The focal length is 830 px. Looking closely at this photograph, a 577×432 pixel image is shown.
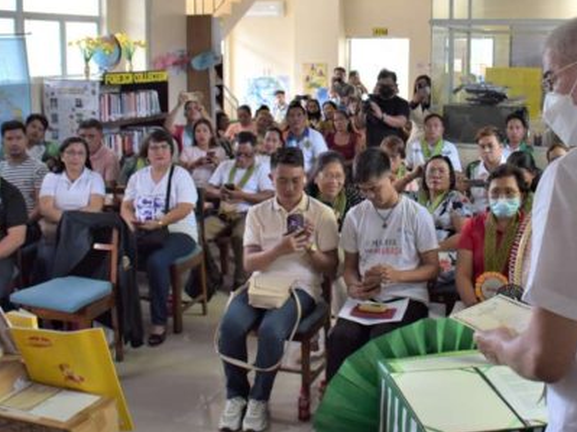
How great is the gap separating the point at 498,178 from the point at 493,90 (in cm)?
423

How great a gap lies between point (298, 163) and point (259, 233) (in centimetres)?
40

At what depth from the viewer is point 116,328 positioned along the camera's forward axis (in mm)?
4870

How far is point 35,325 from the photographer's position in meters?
3.03

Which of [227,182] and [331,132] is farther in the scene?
[331,132]

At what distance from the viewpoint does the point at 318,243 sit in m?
4.13

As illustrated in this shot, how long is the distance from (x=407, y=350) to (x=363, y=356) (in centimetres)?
11

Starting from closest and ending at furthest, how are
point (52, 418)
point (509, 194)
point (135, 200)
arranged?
1. point (52, 418)
2. point (509, 194)
3. point (135, 200)

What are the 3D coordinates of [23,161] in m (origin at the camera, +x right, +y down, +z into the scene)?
(-1.91, -0.40, 6.12)

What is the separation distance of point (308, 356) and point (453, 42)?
5097mm

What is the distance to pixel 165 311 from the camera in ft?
17.5

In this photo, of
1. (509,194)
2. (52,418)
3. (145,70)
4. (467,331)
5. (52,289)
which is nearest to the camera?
(467,331)

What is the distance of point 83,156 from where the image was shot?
220 inches

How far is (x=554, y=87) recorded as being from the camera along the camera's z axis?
4.99 feet

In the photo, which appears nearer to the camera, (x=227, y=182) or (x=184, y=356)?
(x=184, y=356)

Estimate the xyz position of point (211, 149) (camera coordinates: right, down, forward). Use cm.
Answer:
(-67, -58, 729)

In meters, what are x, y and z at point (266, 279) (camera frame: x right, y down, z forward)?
(-0.10, 0.31, 4.04)

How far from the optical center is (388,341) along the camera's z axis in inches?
81.2

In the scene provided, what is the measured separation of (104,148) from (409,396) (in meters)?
5.58

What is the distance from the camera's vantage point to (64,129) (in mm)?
8230

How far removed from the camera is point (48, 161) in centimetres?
659

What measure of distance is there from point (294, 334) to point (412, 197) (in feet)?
6.50

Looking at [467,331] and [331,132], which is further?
[331,132]
